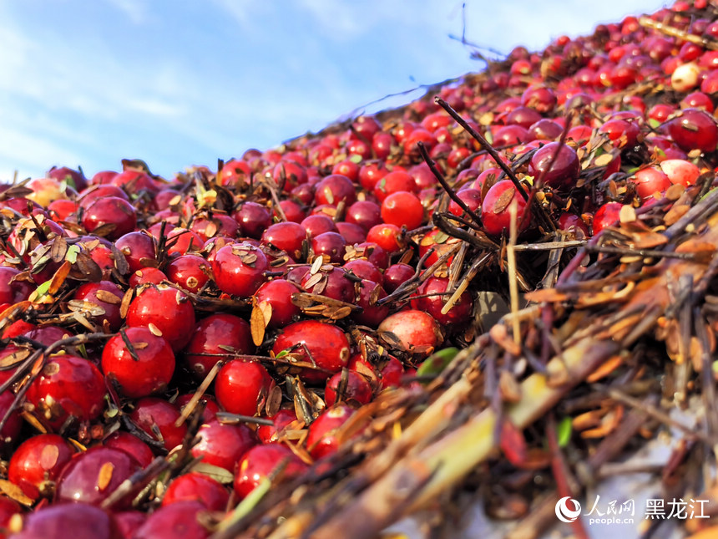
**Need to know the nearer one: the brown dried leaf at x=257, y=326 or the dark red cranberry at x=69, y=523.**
The dark red cranberry.

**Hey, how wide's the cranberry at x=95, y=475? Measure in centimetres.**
1.6 cm.

